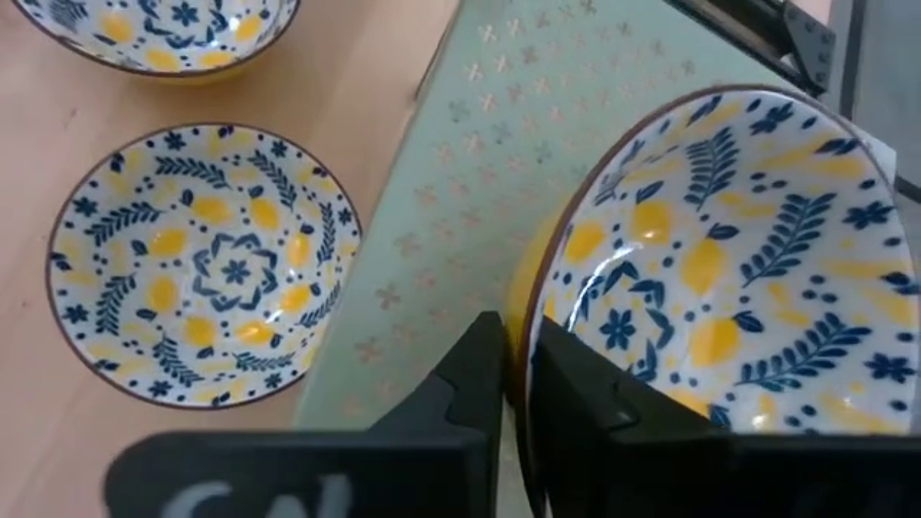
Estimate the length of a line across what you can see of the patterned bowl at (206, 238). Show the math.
Real span ≈ 12.1 cm
Edges: (145, 399), (246, 127)
Apparent span = √((246 - 145)² + (399 - 127)²) = 290 px
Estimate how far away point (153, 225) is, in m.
0.219
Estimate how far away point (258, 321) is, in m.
0.237
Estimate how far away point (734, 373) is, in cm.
15.2
